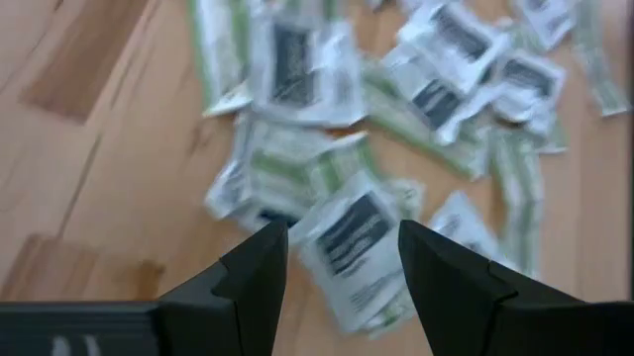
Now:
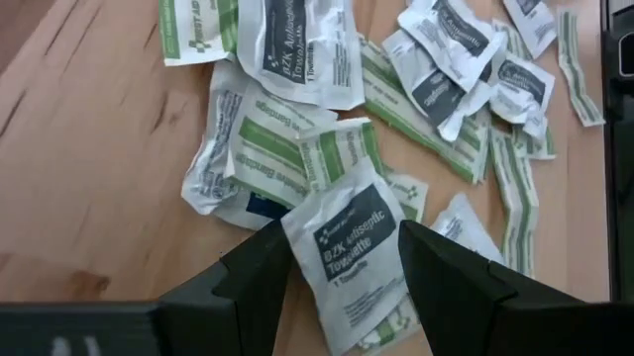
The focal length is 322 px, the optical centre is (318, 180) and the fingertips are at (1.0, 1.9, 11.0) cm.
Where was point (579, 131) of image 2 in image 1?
[595, 121]
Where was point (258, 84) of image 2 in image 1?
[269, 116]
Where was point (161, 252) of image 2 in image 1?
[200, 247]
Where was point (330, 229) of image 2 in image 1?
[333, 233]
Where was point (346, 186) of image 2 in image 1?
[344, 196]
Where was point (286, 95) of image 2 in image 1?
[292, 121]
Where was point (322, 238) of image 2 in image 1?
[326, 241]
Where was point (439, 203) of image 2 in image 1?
[436, 201]
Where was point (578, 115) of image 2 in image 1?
[595, 104]
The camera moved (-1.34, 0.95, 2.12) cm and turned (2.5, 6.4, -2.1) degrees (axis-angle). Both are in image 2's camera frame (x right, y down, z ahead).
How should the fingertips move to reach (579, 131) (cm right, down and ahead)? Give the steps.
Same point in image 1: (595, 121)
Lens distortion: small
Without the rotation = (595, 121) rotated by (-2.5, -6.4, 2.1) degrees = (538, 148)
Shift in x = 538 - 579 = -41 px
Pixels from centre = 538 - 318 = 220 px
Depth = (focal length · move right - pixels from centre · move ahead) / shift = (322 · (-1.34) - 220 · 2.12) / (-41) = (-431.48 - 466.4) / (-41) = -897.88 / (-41) = 21.9 cm
Right of the camera ≈ 18.0 cm
Down from the camera ≈ -3.4 cm
From the fingertips = (right, down, depth) - fingertips = (18.0, -3.4, 21.9) - (1.0, 1.9, 11.0) = (17.0, -5.3, 10.9) cm
Is that point where the fingertips would close? no
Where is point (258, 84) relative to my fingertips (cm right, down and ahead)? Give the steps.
Same point in image 1: (269, 116)
Lens distortion: small
Without the rotation = (269, 116) rotated by (-2.5, -6.4, 2.1) degrees = (234, 127)
Shift in y = 127 - 84 = 43 px
Pixels from centre = 127 - 180 = -53 px
Depth = (focal length · move down - pixels from centre · move ahead) / shift = (322 · 0.95 - (-53) · 2.12) / 43 = (305.9 - (-112.36)) / 43 = 418.26 / 43 = 9.7 cm
Right of the camera = (x - centre x) · depth / focal length = (258 - 318) · 9.7 / 322 = -1.8 cm
Down from the camera = (y - centre y) · depth / focal length = (84 - 180) · 9.7 / 322 = -2.9 cm
From the fingertips = (right, down, depth) - fingertips = (-1.8, -2.9, 9.7) - (1.0, 1.9, 11.0) = (-2.8, -4.8, -1.3) cm
Is that point where the fingertips would close? no
